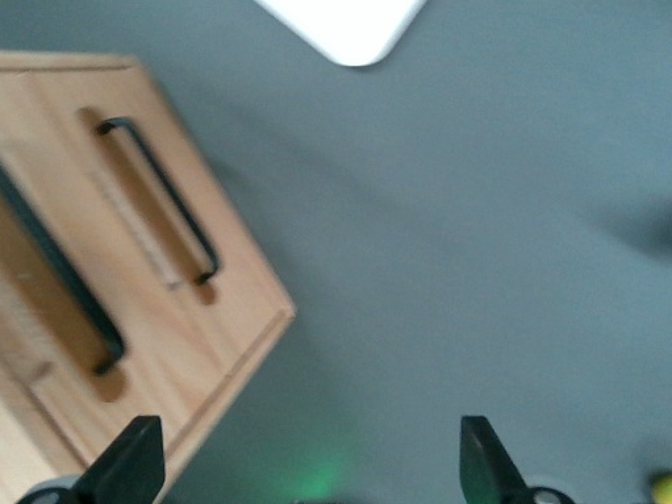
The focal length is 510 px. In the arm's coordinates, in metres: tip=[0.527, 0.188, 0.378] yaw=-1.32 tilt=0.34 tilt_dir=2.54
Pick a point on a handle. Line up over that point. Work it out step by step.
Handle: pixel (116, 123)
Where the gripper would land: (430, 172)
Error right in the image ≈ -0.270 m
Error up in the image ≈ 0.061 m
Image right, in the arm's axes = (cos(yaw), sin(yaw)) = (cos(-1.32), sin(-1.32)) = (0.248, -0.969)
Image up, in the arm's axes = (-sin(yaw), cos(yaw)) = (0.969, 0.248)
Move = error right * image right + error up * image up = -0.270 * (0.248, -0.969) + 0.061 * (0.969, 0.248) = (-0.008, 0.277) m
Target = tip + move = (0.527, 0.188) + (-0.008, 0.277) = (0.519, 0.465) m
Length of the move = sqrt((-0.008)^2 + 0.277^2) = 0.277 m
Already lined up (within 0.02 m)? 0.277 >= 0.02, so no
